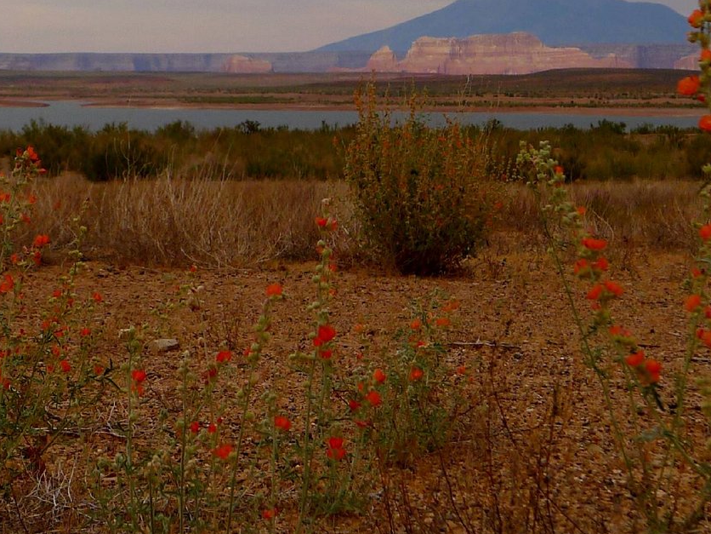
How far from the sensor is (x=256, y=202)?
1093 centimetres

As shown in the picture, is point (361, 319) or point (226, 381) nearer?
point (226, 381)

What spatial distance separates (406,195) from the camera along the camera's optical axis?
327 inches

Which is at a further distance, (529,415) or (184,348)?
(184,348)

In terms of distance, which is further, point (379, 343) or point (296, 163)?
point (296, 163)

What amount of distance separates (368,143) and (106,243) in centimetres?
214

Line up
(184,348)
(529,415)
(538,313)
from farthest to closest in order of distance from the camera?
(538,313) > (184,348) > (529,415)

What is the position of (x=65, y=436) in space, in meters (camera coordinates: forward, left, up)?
(4.36, 1.06, -0.62)

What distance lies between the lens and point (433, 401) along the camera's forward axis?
4447mm

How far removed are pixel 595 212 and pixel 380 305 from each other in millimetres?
4532

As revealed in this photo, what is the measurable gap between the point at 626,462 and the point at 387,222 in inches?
196

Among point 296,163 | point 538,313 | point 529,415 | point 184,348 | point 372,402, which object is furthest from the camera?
point 296,163

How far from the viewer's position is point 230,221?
9.16 metres

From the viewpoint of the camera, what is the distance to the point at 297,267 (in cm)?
893

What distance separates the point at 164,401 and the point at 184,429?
7.93ft

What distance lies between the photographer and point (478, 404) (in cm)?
445

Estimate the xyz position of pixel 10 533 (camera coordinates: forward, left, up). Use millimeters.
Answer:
(3517, 1019, -787)

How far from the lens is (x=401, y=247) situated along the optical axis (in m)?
8.42

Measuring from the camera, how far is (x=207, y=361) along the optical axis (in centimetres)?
506

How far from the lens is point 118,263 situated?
8854mm

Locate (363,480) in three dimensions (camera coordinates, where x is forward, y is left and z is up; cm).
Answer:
(373, -2, -65)

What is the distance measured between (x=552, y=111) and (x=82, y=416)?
70219mm

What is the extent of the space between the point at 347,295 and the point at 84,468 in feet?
12.4
